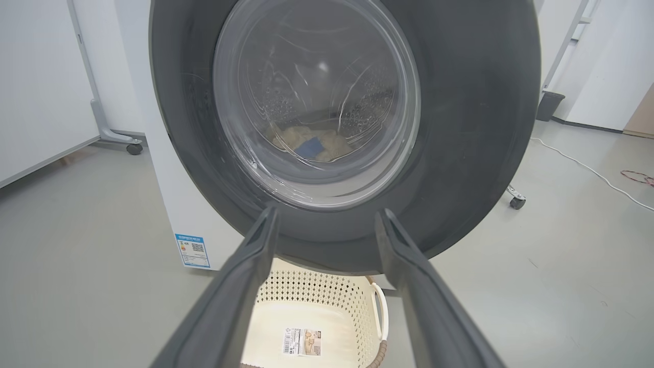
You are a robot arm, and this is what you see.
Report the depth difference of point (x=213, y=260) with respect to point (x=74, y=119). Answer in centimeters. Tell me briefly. Just about -42.7 cm.
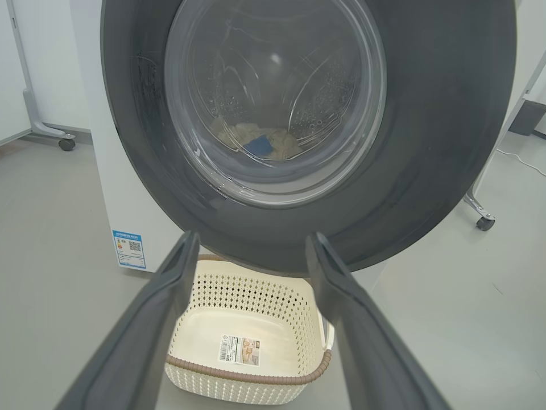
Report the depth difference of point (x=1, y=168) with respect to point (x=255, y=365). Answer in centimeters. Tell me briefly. Just about 45.3 cm.
